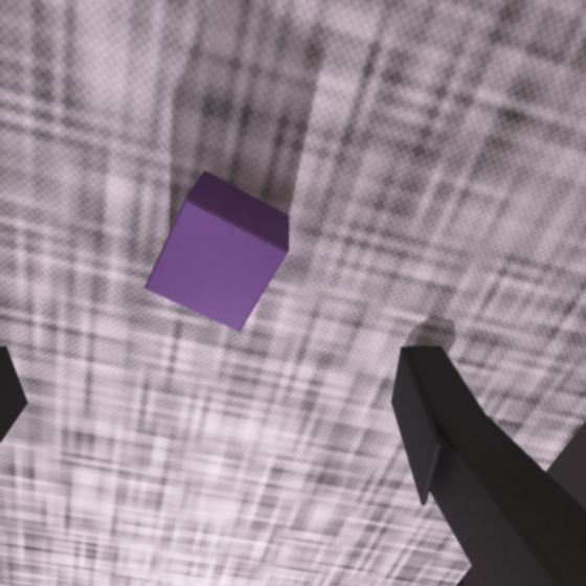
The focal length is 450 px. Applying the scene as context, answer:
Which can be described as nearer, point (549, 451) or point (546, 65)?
point (546, 65)

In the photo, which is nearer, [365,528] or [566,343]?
[566,343]

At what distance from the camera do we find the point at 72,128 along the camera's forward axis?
0.448 feet

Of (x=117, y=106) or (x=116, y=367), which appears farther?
(x=116, y=367)

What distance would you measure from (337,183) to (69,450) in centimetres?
16.8

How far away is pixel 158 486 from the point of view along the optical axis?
0.704ft

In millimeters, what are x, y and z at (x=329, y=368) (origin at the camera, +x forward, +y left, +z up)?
(182, -15, -31)

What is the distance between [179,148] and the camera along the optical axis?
14.0cm

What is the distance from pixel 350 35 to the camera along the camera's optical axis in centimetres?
12.5

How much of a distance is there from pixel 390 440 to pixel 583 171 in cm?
13.0

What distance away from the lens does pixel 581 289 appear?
0.165 m

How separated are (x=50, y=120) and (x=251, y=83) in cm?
6.2

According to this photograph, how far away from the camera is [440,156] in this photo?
5.57 inches

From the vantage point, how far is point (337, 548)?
0.786 feet

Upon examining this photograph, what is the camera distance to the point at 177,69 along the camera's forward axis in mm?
129

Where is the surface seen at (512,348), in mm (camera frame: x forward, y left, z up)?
(177, -87, -22)

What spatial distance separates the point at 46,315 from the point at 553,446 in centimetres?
22.3
